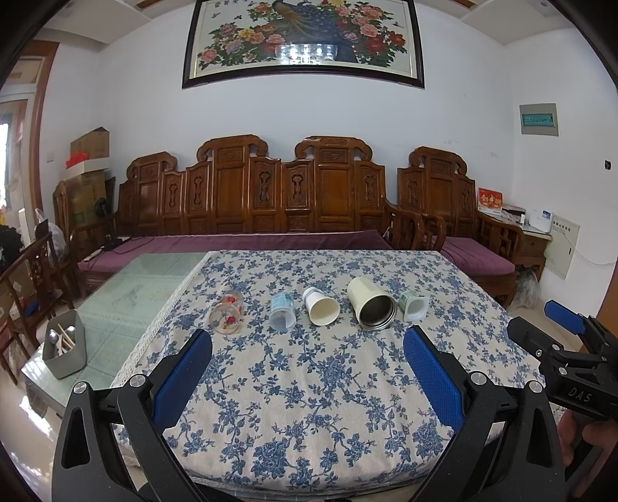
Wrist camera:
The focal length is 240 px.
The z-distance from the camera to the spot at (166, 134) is 1.4 metres.
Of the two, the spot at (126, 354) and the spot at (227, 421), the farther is the spot at (126, 354).
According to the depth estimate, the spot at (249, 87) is 1.3 metres from the camera.
